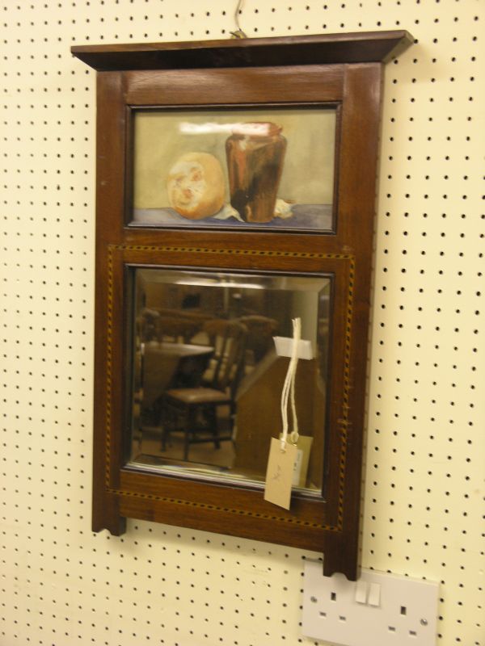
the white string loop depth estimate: 4 feet.
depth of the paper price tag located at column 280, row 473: 4 feet.
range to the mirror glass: 4 feet.
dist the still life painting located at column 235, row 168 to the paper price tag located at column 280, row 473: 1 foot.
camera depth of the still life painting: 4 feet.
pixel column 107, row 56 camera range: 4 feet.
